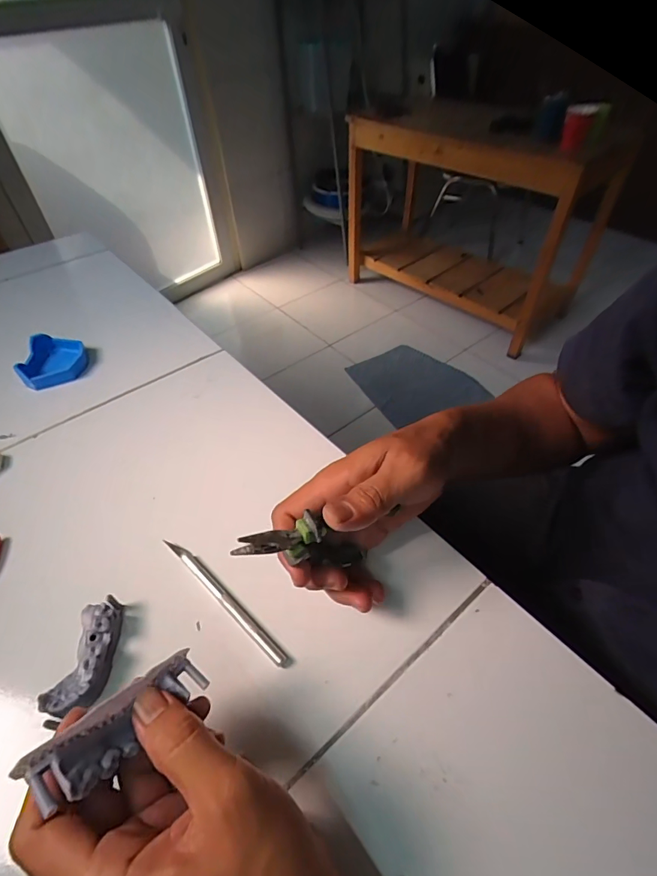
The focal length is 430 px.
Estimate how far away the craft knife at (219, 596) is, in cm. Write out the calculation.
Edges: (176, 544), (288, 667)
Actual size across the line of sight ≈ 12.6 cm
Size in pixels = √((288 - 176)² + (667 - 544)²) = 166 px
Depth = focal length × actual size / size in pixels = 430 × 12.6 / 166 = 32.6 cm
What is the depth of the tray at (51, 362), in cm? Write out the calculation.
Edges: (14, 365), (89, 365)
Actual size across the line of sight ≈ 9.1 cm
Size in pixels = 89 - 14 = 75 px
Depth = focal length × actual size / size in pixels = 430 × 9.1 / 75 = 52.2 cm
